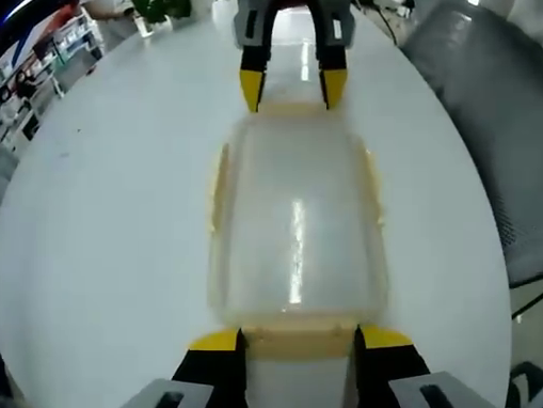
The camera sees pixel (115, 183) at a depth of 19.9cm.
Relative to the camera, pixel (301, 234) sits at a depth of 14.6cm.
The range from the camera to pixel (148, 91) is 29.5cm.
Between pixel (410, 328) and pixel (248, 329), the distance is 9.9cm.
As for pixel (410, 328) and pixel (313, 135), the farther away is pixel (313, 135).
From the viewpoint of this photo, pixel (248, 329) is 10.6cm away.
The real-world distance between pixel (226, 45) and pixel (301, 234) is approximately 39.1cm.
